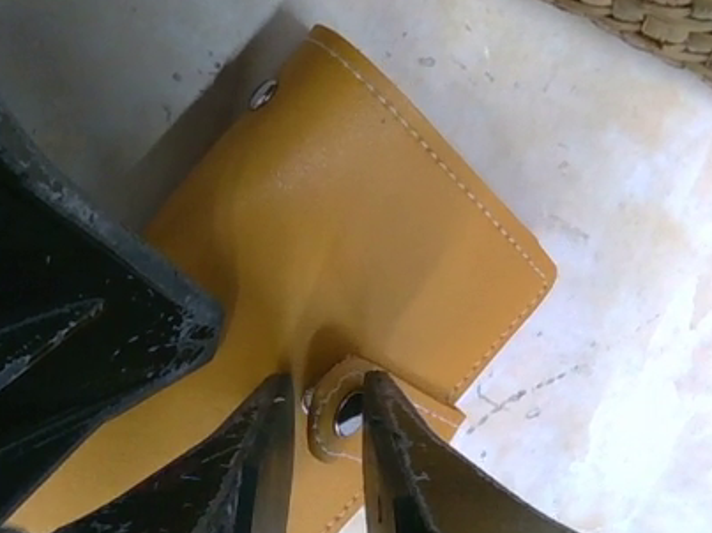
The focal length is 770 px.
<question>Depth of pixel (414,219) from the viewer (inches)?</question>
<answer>5.6 in</answer>
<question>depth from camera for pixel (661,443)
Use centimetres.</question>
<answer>21.0 cm</answer>
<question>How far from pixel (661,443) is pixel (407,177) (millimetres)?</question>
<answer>121 mm</answer>
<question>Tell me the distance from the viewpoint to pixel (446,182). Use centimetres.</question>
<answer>14.2 cm</answer>
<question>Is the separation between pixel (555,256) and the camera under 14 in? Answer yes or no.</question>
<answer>Yes</answer>
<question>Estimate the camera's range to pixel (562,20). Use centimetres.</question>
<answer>15.8 cm</answer>
